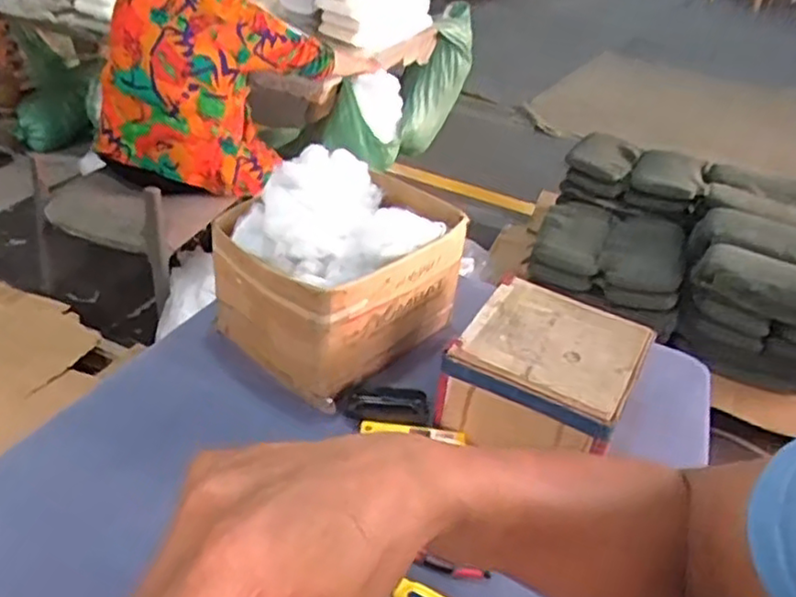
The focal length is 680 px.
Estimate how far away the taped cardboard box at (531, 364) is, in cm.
90.2
